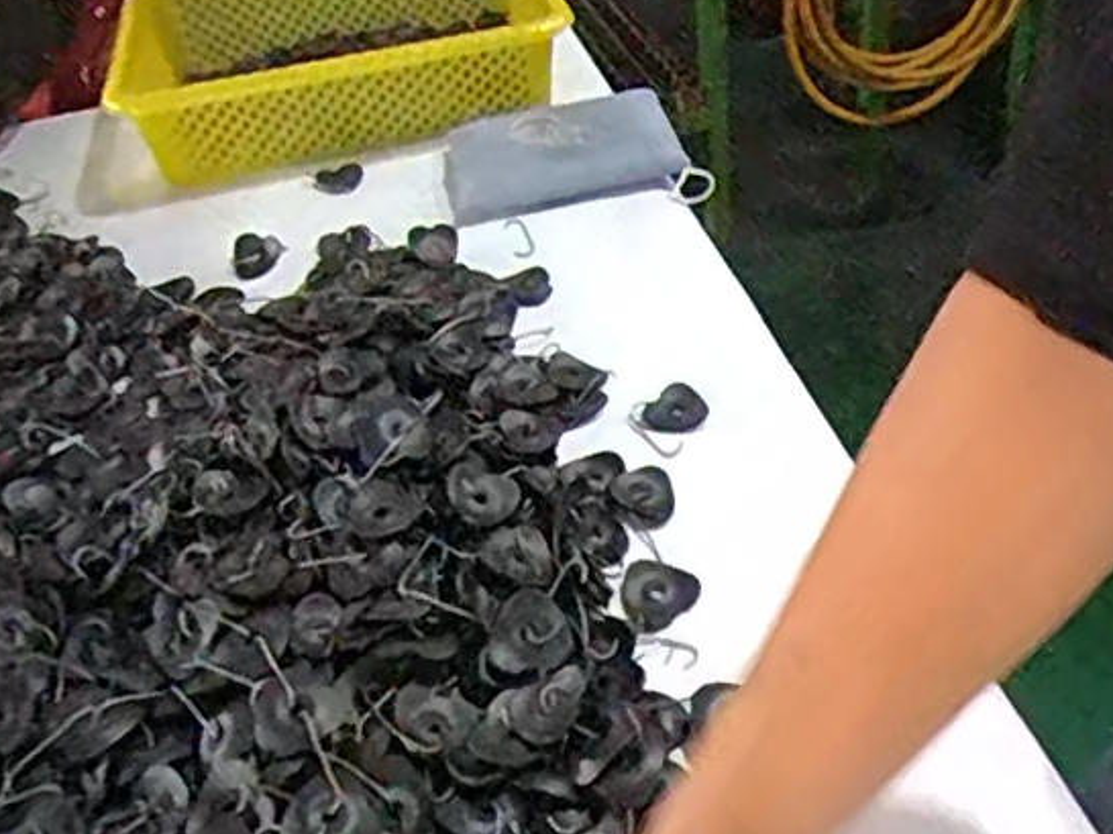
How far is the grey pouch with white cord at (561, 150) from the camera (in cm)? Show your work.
Edges: (448, 201), (712, 175)
True size ~ 19.4 cm
Size in pixels = sqrt((712 - 448)**2 + (201 - 175)**2) = 265 px
Focal length ~ 1160 px
Depth = focal length * true size / size in pixels = 1160 * 19.4 / 265 = 84.9 cm
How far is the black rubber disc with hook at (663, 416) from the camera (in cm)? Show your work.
Edges: (695, 389), (645, 443)
True size ~ 4.1 cm
Size in pixels = sqrt((695 - 645)**2 + (443 - 389)**2) = 74 px
Depth = focal length * true size / size in pixels = 1160 * 4.1 / 74 = 64.3 cm
